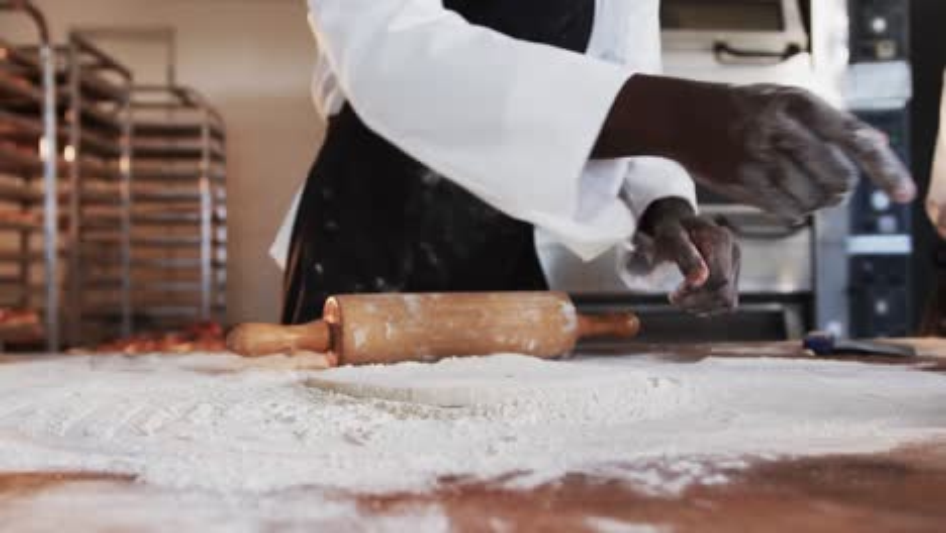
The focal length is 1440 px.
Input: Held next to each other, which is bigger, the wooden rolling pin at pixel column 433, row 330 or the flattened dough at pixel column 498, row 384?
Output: wooden rolling pin
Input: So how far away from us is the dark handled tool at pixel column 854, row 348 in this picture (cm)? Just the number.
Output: 158
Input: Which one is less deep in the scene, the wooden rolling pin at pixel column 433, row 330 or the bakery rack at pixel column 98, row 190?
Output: wooden rolling pin
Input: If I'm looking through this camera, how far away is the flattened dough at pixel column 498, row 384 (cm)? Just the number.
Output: 114
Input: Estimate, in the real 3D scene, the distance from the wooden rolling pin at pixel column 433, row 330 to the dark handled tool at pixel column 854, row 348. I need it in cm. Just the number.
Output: 48
